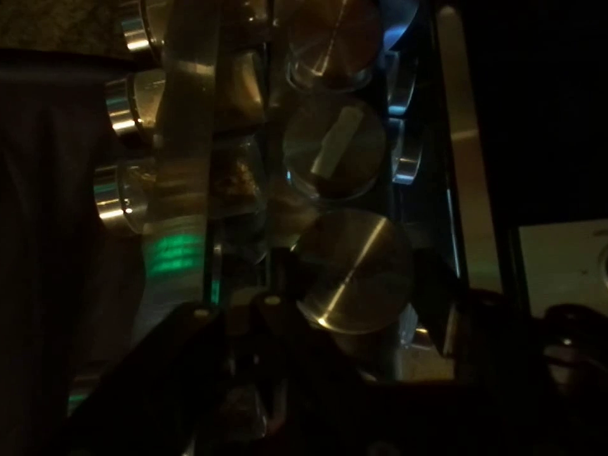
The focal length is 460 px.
Measured in 3D, the distance from the shiny strip at 183,159 to the bottle at 354,272 is 11.2cm.
Comparing the bottle at 354,272 and the shiny strip at 183,159, the smaller distance from the camera belongs to the bottle.
The surface at 363,281 and the surface at 123,313 differ in depth, and the closer of them is the surface at 363,281.
The surface at 258,52 and the surface at 38,353 differ in depth, and the closer of them is the surface at 258,52.
